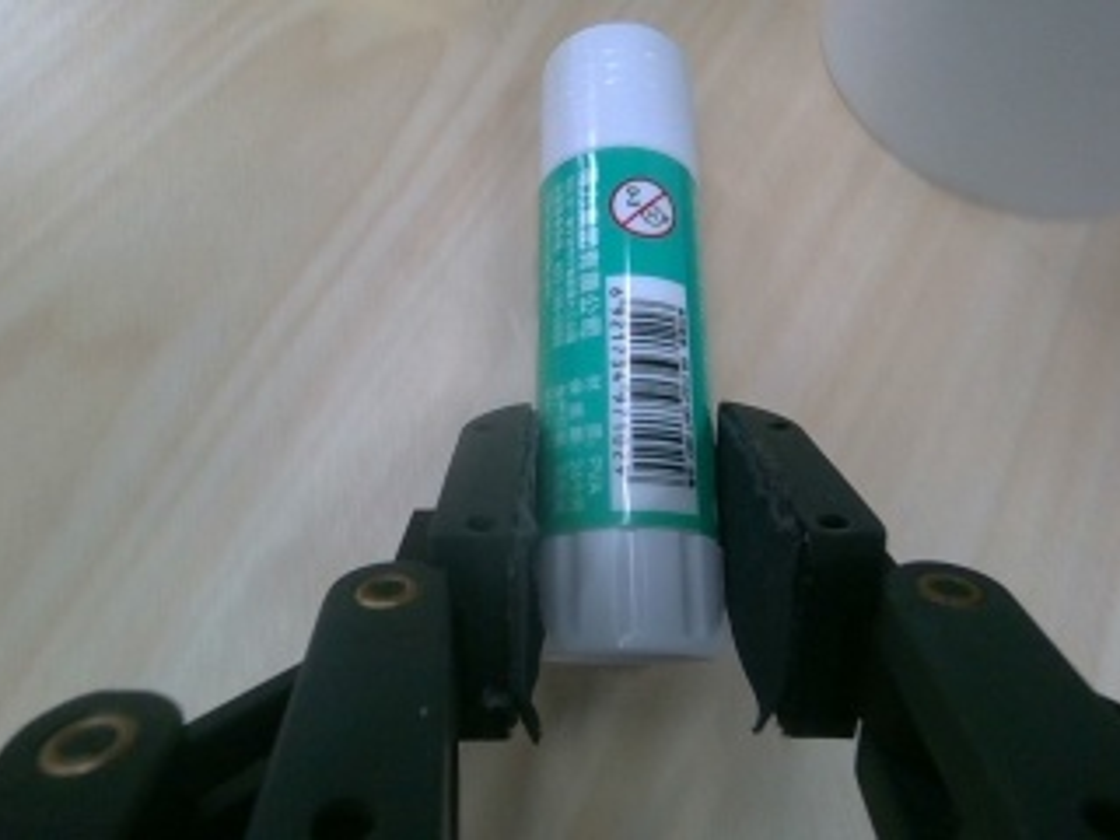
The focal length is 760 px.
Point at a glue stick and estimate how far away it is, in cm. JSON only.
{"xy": [628, 551], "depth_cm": 8.7}
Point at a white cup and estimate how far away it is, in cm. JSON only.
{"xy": [1051, 103], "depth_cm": 12.5}
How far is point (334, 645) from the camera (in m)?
0.06
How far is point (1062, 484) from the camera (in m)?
0.13
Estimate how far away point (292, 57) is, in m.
0.15
